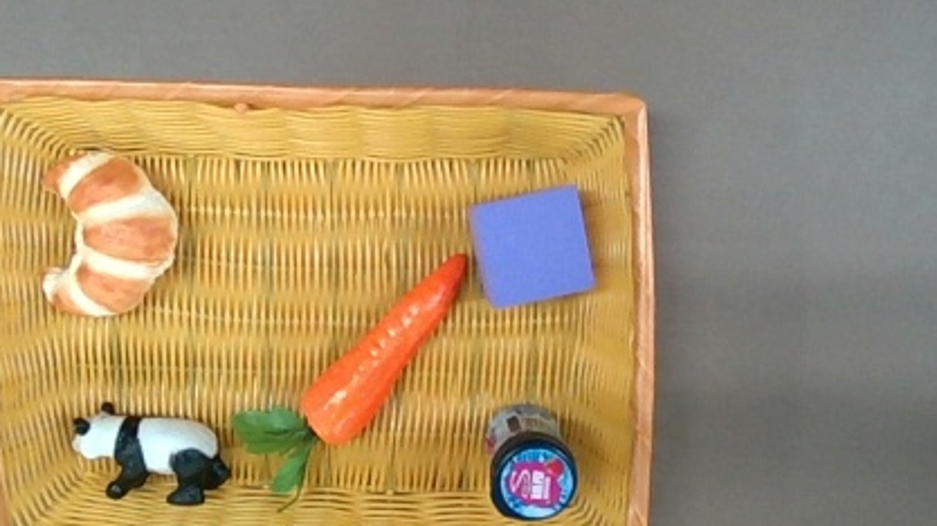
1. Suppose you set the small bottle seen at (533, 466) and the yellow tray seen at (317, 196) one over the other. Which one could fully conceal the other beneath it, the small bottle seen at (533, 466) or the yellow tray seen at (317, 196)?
The yellow tray
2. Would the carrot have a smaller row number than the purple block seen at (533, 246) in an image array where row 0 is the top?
No
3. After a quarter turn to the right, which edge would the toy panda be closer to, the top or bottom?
Top
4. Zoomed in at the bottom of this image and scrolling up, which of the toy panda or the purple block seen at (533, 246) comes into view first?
The toy panda
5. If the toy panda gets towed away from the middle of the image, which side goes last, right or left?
Right
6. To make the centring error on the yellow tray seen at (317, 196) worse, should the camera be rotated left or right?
Right
